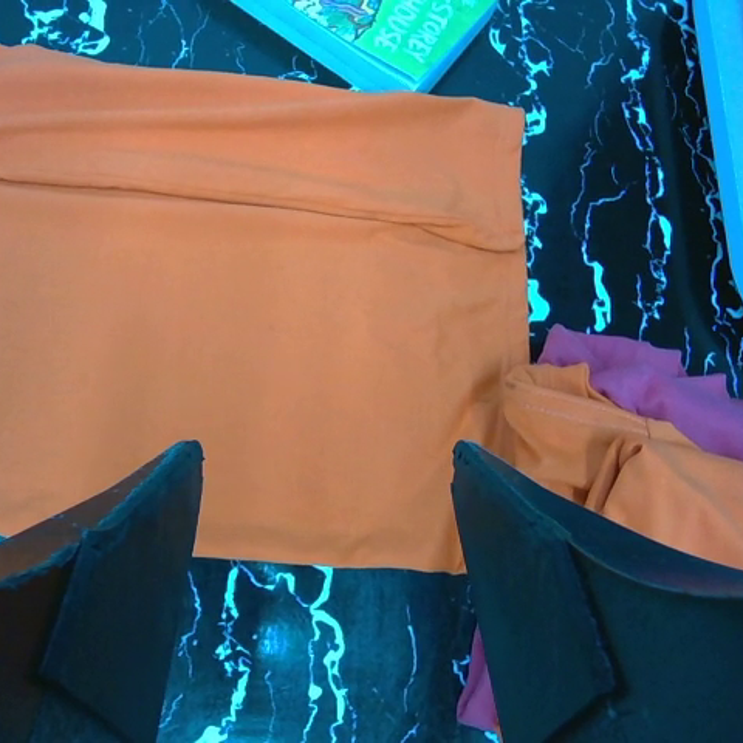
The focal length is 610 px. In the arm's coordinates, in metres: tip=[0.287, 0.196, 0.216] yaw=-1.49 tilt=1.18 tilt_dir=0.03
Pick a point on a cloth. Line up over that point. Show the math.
Cloth: pixel (98, 263)
Spot straight below the gripper: (283, 522)
Error right in the picture ≈ -0.113 m
Error up in the picture ≈ 0.151 m
Picture right, in the arm's axes = (cos(yaw), sin(yaw)) = (cos(-1.49), sin(-1.49)) = (0.081, -0.997)
Picture up, in the arm's axes = (-sin(yaw), cos(yaw)) = (0.997, 0.081)
Move = error right * picture right + error up * picture up = -0.113 * (0.081, -0.997) + 0.151 * (0.997, 0.081) = (0.141, 0.125) m
New position = tip + move = (0.287, 0.196) + (0.141, 0.125) = (0.428, 0.321) m
Length of the move = sqrt(0.141^2 + 0.125^2) = 0.188 m
Lined up before moving (within 0.02 m)? 0.188 >= 0.02, so no
